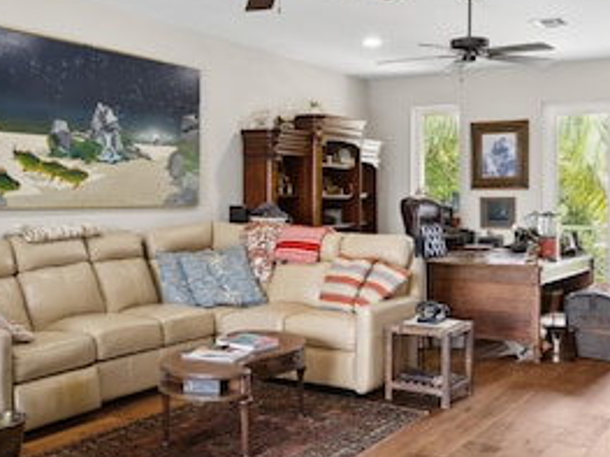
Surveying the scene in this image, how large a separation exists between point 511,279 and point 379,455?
8.09 feet

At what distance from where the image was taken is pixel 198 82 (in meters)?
6.26

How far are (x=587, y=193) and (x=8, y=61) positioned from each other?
18.0 ft

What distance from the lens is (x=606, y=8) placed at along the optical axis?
5.38 metres

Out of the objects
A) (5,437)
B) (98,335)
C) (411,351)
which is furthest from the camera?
(411,351)

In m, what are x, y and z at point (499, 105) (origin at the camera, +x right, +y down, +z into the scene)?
(2.04, -1.30, 7.98)

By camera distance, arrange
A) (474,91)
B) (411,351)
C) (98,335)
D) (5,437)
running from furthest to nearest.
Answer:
(474,91) > (411,351) > (98,335) > (5,437)

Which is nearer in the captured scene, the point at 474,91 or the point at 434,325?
the point at 434,325

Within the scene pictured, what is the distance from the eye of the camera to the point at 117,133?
5.52 m

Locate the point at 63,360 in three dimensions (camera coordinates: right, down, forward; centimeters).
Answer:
(-127, 69, 408)

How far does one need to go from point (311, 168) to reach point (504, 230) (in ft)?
7.40

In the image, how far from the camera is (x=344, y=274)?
5.12 metres

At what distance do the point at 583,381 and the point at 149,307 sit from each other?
290cm

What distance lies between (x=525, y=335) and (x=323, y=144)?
8.93 ft

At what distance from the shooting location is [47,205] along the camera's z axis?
201 inches

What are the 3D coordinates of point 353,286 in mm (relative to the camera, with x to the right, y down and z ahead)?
(319, 371, 5043)

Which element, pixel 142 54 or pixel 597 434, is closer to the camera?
pixel 597 434

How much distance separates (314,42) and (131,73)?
1.83 metres

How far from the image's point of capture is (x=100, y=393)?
14.2 ft

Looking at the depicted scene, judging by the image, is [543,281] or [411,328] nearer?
[411,328]

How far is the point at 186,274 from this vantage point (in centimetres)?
541

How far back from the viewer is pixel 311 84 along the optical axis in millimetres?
7790

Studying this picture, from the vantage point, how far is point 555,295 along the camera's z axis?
6.18 meters
